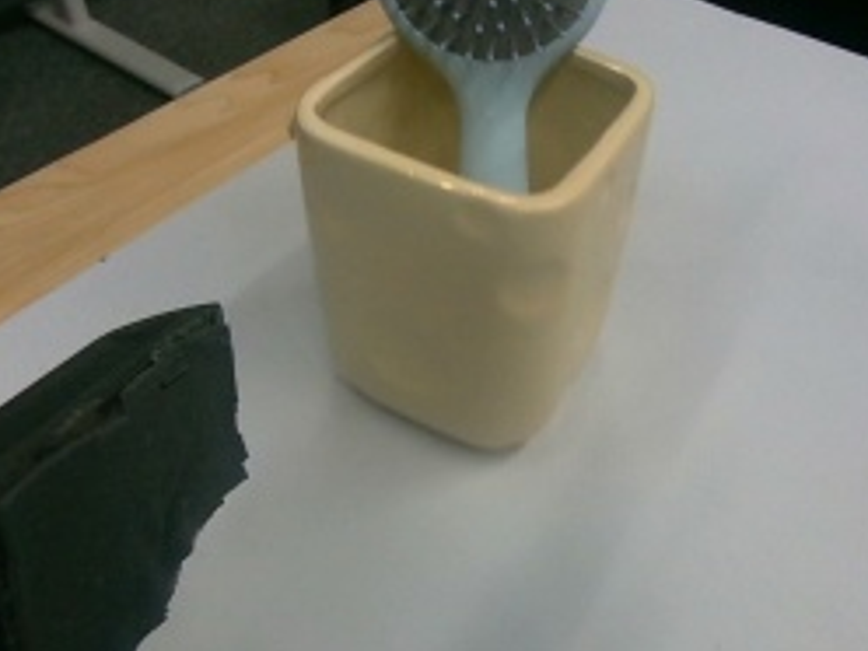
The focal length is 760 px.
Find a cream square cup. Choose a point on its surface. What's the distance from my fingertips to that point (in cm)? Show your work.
Where the fingertips would meet: pixel (604, 359), depth ≈ 11.4 cm
Cream square cup: pixel (463, 267), depth ≈ 19.5 cm
Forward = object depth - fingertip depth = 19.5 - 11.4 = 8.1 cm
Right of the fingertips ≈ -2.9 cm
Down from the fingertips ≈ -1.8 cm
Total distance = √(forward² + right² + down²) = √(8.1² + (-2.9)² + (-1.8)²) = 8.8 cm
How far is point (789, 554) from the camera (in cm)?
24.6
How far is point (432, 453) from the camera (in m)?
0.259
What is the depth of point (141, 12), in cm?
169.1
